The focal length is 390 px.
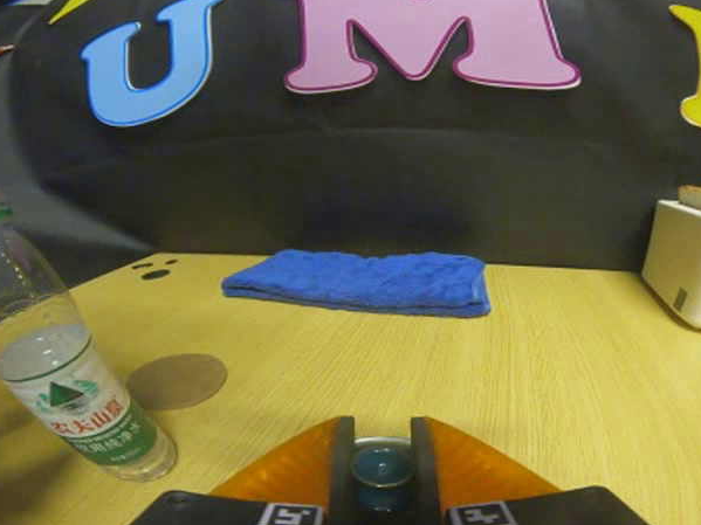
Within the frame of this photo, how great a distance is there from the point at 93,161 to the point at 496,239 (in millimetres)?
737

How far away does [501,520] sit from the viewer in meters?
0.058

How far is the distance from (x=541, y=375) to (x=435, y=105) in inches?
15.36

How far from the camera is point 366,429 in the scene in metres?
0.239

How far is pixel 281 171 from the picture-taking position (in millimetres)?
557

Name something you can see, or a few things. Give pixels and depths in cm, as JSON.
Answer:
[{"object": "lid", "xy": [382, 467], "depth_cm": 10.5}]

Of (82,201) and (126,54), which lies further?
(82,201)

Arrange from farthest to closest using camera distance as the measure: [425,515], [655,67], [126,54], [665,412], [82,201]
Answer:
[82,201]
[126,54]
[655,67]
[665,412]
[425,515]

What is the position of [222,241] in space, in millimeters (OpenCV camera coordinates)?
(-235, -46, 660)

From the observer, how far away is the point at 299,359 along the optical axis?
0.336m

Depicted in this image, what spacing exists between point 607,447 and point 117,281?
28.83 inches

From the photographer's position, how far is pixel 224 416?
0.845 ft

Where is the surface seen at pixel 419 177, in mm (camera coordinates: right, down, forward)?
(95, -137, 507)

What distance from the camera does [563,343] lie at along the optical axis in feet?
1.053

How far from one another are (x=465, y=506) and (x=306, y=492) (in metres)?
0.042

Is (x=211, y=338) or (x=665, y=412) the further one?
(x=211, y=338)

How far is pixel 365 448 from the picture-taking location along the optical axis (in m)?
0.115

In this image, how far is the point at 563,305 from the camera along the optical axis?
0.397 meters
